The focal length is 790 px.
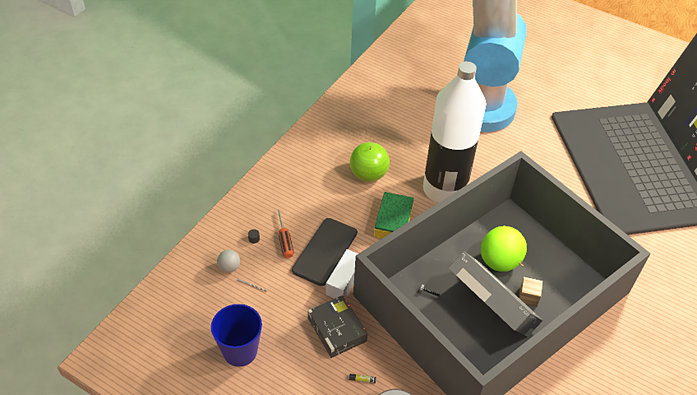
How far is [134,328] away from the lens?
53.25 inches

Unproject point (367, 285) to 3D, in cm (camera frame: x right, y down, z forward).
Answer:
(3.3, 14.9, 133.8)

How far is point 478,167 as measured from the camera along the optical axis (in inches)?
63.80

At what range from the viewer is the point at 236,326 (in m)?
1.325

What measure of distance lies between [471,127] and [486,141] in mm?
280

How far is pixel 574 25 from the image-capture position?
193.6 cm

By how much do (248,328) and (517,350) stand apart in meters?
0.440

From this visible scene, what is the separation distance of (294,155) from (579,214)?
0.574 metres

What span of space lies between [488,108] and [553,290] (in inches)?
17.25

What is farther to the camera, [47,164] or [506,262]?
[47,164]

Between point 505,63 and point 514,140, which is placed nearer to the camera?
point 505,63

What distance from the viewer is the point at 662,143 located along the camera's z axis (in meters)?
1.663

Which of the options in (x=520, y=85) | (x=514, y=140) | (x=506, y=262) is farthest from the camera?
(x=520, y=85)

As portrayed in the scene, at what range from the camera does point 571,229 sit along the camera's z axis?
4.781 ft

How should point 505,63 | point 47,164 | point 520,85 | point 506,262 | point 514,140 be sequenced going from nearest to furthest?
1. point 506,262
2. point 505,63
3. point 514,140
4. point 520,85
5. point 47,164

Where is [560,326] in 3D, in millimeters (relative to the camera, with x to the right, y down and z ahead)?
(333, 202, 1247)

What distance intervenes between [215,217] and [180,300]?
19.3 cm

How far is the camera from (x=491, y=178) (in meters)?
1.448

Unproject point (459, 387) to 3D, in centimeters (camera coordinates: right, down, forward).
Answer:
(17.3, 29.6, 123.9)

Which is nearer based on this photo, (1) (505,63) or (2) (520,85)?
(1) (505,63)

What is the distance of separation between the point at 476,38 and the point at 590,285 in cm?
52.2

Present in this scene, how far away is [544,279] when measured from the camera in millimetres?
1442

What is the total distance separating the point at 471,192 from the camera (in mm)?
1428
